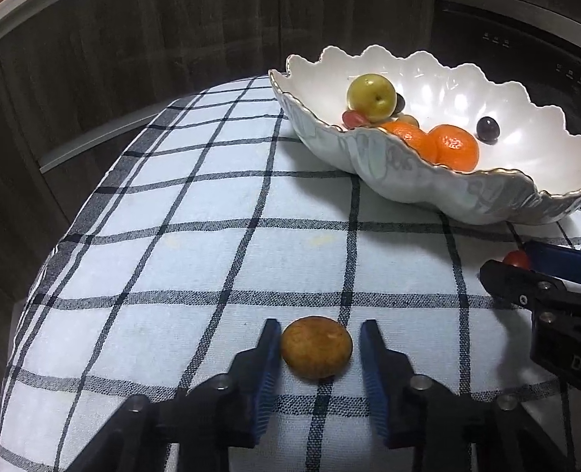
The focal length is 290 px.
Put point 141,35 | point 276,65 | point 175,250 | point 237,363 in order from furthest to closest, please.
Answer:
point 276,65 → point 141,35 → point 175,250 → point 237,363

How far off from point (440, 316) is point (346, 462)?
0.08 metres

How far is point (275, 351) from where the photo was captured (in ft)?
0.35

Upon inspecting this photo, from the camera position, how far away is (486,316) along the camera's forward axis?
12.3 centimetres

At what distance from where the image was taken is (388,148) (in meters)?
0.12

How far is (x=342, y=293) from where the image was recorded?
14.2cm

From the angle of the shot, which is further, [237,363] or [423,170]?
[423,170]

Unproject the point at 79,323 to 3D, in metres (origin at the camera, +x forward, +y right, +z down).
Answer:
(0.132, -0.125, 0.047)

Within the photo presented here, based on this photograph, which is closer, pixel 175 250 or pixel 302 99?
pixel 175 250

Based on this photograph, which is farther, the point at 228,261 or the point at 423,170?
the point at 228,261

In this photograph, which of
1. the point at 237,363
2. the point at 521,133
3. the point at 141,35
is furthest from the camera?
the point at 141,35

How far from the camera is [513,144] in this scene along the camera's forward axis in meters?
0.23

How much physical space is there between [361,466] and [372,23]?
0.79m

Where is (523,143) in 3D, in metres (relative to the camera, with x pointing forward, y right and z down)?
(0.221, 0.237, -0.102)

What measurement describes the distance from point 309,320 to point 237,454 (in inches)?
2.47

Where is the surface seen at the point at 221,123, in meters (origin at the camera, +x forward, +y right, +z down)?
(0.284, -0.074, -0.117)

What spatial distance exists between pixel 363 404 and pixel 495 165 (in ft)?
0.77

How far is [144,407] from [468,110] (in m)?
0.38

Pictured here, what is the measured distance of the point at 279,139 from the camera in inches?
9.98

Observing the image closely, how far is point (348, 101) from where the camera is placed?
250 millimetres

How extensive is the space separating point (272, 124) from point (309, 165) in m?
0.08

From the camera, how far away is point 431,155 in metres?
0.17

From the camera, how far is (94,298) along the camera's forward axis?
0.14 metres
